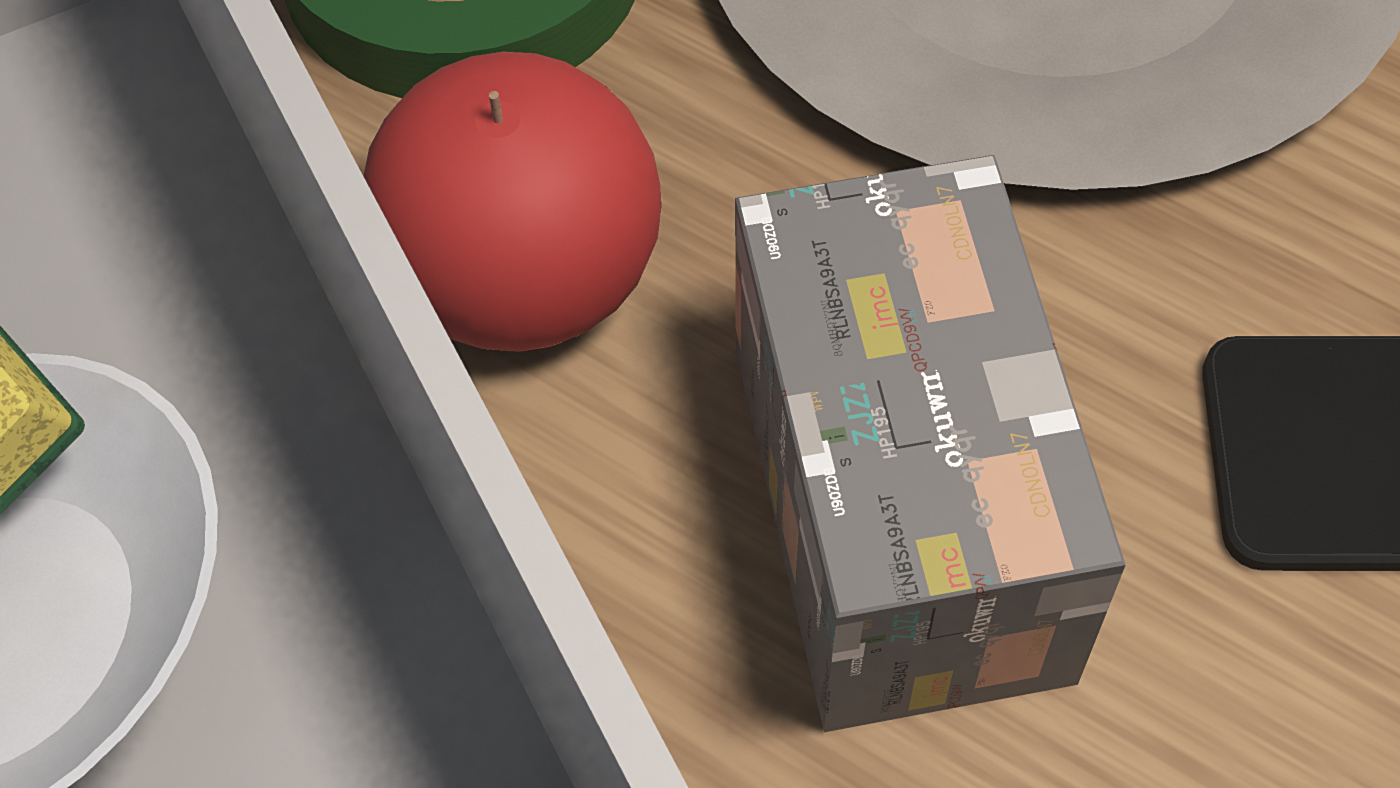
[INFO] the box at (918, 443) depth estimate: 0.476 m
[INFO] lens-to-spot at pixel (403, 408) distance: 0.505 m
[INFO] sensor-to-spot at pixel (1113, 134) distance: 0.597 m
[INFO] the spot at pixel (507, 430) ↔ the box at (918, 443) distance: 0.137 m
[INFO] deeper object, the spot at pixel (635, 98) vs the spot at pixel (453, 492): the spot at pixel (635, 98)
